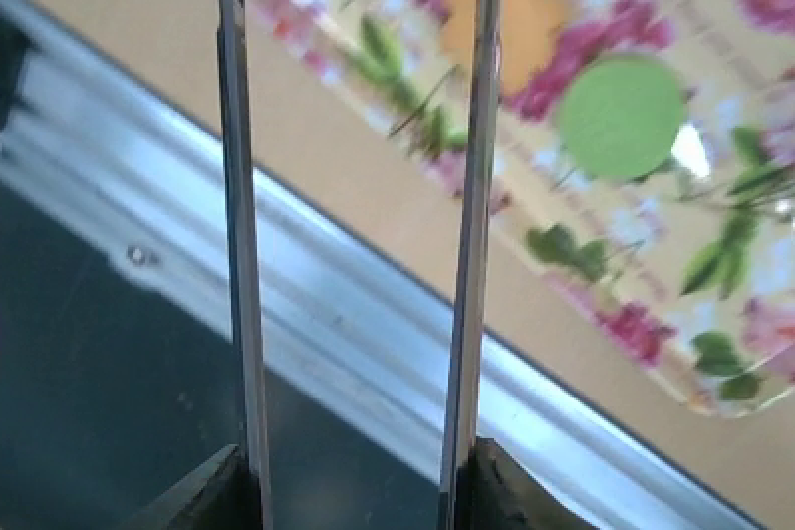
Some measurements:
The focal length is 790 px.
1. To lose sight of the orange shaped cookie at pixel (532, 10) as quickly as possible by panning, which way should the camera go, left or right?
Left
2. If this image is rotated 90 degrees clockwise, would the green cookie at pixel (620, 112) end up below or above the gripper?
Below
